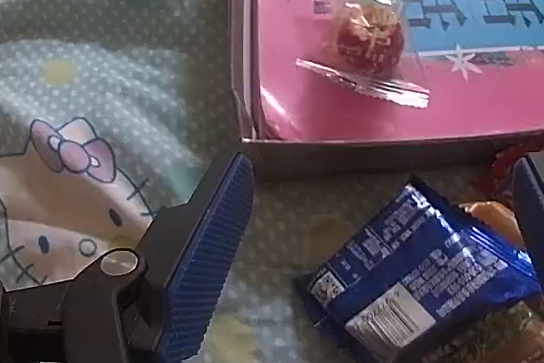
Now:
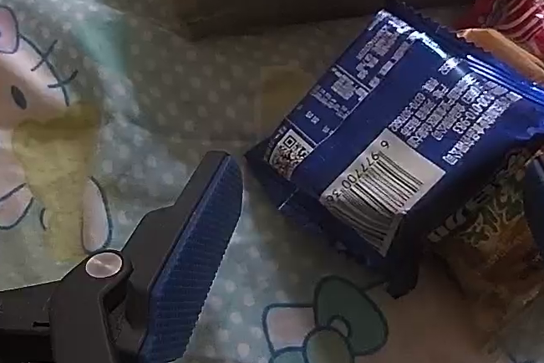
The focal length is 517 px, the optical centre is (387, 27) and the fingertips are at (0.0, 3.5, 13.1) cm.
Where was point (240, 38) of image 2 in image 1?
[295, 185]
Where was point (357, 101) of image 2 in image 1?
[381, 257]
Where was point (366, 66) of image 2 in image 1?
[390, 231]
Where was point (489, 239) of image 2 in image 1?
out of view
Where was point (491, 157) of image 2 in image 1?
[473, 313]
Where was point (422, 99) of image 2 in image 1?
[428, 264]
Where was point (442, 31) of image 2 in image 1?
[453, 206]
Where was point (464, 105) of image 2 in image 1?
[458, 273]
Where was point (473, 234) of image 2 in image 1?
[457, 360]
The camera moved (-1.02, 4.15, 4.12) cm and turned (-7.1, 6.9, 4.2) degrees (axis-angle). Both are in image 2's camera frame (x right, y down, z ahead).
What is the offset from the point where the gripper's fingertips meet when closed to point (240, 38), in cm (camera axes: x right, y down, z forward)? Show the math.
Same point in image 1: (295, 185)
Lens distortion: too large to triangulate
Depth ≈ 16.6 cm
Right of the camera ≈ -4.9 cm
Down from the camera ≈ 0.4 cm
From the fingertips = (right, down, depth) − fingertips = (-4.9, 0.4, 16.6) − (0.0, 3.5, 13.1) = (-4.9, -3.1, 3.5) cm
Would the fingertips close on that exact spot? no
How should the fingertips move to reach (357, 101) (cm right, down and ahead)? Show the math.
Same point in image 1: (381, 257)
Lens distortion: too large to triangulate
Depth ≈ 14.0 cm
Right of the camera = (x − centre x) × depth / focal length = (357 − 387) × 14.0 / 517 = -0.8 cm
Down from the camera = (y − centre y) × depth / focal length = (101 − 27) × 14.0 / 517 = 2.0 cm
From the fingertips = (right, down, depth) − fingertips = (-0.8, 2.0, 14.0) − (0.0, 3.5, 13.1) = (-0.8, -1.5, 0.9) cm
Would the fingertips close on that exact spot? maybe
